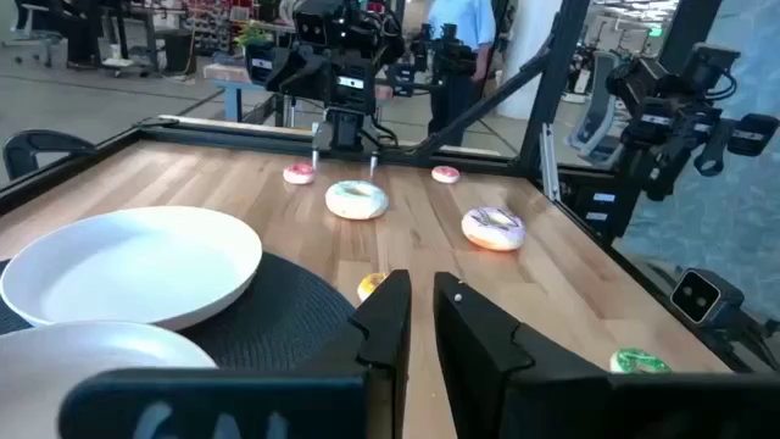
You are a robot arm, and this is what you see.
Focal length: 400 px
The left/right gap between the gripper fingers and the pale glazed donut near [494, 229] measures 11.5 centimetres to the right.
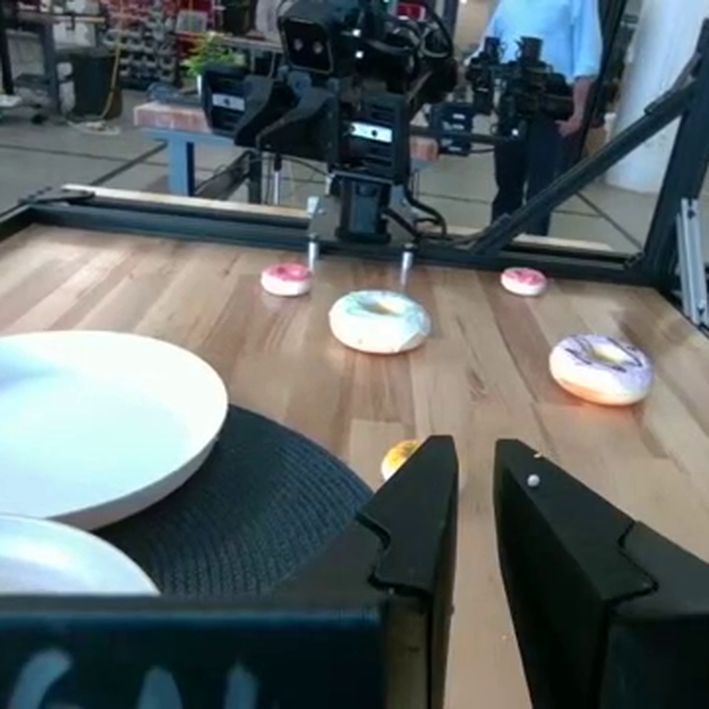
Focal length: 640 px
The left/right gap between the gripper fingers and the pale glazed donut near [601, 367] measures 12.3 centimetres to the right.
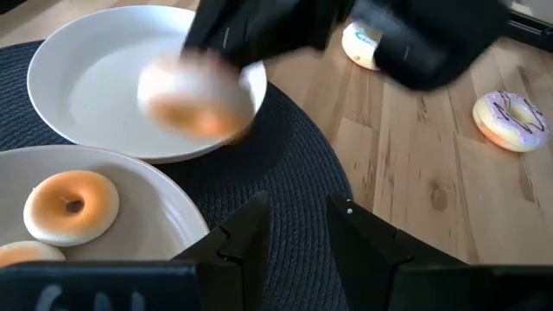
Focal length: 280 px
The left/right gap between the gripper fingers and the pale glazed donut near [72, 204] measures 14.0 centimetres to the left.
